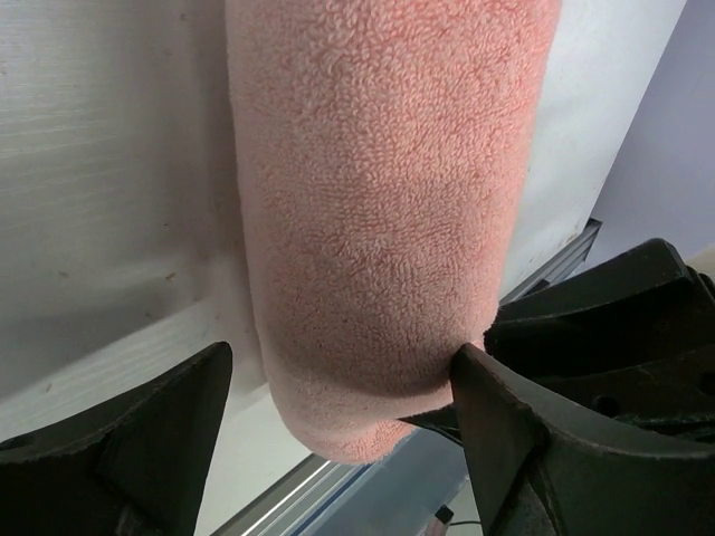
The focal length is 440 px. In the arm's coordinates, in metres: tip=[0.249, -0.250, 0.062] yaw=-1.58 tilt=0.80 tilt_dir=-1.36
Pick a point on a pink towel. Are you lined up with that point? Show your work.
Pink towel: pixel (383, 112)
Spot straight below the gripper: (250, 272)
Offset right in the image: about 0.002 m
Offset up in the image: about 0.081 m
Image right, in the arm's axes = (cos(yaw), sin(yaw)) = (cos(-1.58), sin(-1.58)) = (-0.009, -1.000)
Image up, in the arm's axes = (-sin(yaw), cos(yaw)) = (1.000, -0.009)
Move = offset right * image right + offset up * image up = 0.002 * (-0.009, -1.000) + 0.081 * (1.000, -0.009) = (0.081, -0.003) m
Goal = tip + move = (0.249, -0.250) + (0.081, -0.003) = (0.330, -0.253) m
Distance to move = sqrt(0.081^2 + (-0.003)^2) = 0.081 m
Lined up (within 0.02 m)? 0.081 >= 0.02, so no
